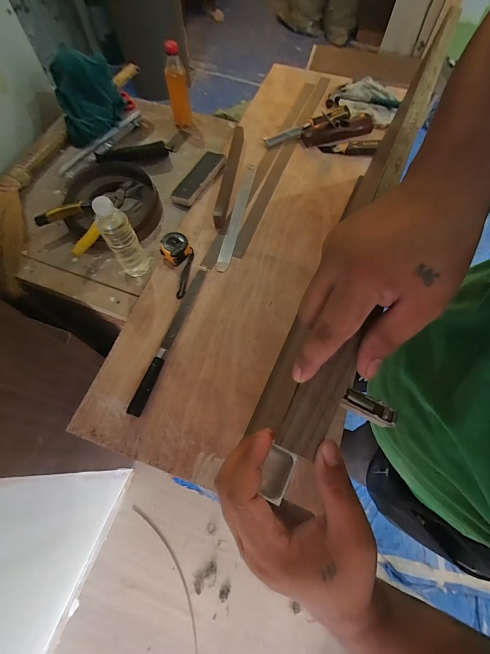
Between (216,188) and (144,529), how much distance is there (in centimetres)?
117.1

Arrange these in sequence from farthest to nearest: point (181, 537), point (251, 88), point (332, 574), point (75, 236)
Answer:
point (251, 88) > point (181, 537) > point (75, 236) > point (332, 574)

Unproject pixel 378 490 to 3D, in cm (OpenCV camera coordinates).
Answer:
(22.1, 27.1, 49.4)

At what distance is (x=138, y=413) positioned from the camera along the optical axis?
51.1cm

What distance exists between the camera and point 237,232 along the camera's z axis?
0.695m

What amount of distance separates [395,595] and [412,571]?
111.3cm

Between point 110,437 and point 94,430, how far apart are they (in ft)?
0.105

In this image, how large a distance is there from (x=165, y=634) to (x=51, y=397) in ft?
3.122

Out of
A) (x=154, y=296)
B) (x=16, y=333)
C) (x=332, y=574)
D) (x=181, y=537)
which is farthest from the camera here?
(x=181, y=537)

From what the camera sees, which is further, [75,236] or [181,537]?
[181,537]

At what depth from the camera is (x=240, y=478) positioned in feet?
0.635

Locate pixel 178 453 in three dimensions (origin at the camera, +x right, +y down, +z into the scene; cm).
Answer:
(-11.3, 21.5, 50.6)

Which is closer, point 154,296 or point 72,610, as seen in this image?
point 154,296

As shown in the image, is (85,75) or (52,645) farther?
(52,645)

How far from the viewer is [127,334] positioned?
0.590 m

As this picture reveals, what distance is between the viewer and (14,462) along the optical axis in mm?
551

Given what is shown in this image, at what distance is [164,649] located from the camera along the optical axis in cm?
95.4

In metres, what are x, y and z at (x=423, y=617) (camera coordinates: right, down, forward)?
(0.130, 0.212, 0.218)

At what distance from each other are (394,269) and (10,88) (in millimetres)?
1082

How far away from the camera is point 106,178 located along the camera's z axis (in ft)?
2.420

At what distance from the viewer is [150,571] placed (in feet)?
3.405

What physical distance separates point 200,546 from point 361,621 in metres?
1.091

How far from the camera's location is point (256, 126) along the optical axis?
0.855 meters
